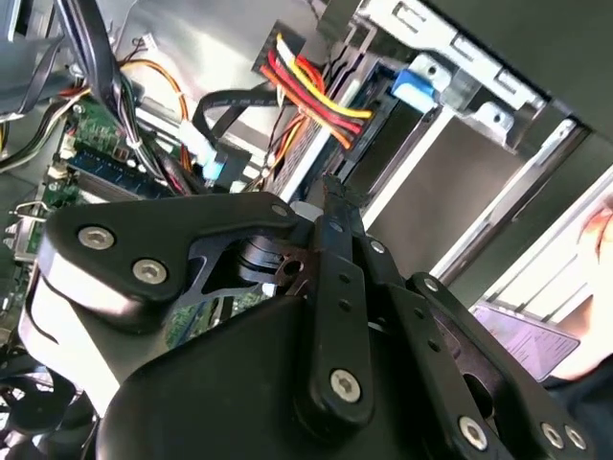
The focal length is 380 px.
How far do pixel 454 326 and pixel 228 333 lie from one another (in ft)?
0.213

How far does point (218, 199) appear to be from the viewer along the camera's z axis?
0.339 ft

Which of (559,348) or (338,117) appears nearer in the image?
(338,117)

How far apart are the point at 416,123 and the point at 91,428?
35.2cm

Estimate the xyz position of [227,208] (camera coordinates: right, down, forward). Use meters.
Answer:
(-0.021, -0.005, 0.102)

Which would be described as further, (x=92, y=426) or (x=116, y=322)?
(x=92, y=426)

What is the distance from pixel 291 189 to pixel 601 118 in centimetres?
12.8

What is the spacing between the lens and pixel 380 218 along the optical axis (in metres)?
0.313

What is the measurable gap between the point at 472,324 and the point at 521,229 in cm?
8.1

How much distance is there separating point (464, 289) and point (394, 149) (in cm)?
7.4

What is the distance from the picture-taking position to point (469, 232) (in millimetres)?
174

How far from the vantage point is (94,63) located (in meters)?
0.178

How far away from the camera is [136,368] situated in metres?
0.065

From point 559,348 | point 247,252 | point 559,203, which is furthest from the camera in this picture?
point 559,348

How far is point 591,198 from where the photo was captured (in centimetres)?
35.8

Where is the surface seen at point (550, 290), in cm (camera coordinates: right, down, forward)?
(26.8, 6.8, 41.1)

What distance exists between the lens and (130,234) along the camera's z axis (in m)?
0.077

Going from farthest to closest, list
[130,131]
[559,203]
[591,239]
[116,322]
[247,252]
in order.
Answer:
[591,239] → [130,131] → [559,203] → [247,252] → [116,322]

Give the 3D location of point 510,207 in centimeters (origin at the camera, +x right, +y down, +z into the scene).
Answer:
(8.9, -0.9, 16.4)

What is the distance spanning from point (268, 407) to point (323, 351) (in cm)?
1.3

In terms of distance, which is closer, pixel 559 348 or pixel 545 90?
pixel 545 90

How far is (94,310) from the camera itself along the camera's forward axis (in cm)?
6.8

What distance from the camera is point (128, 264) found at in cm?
7.0
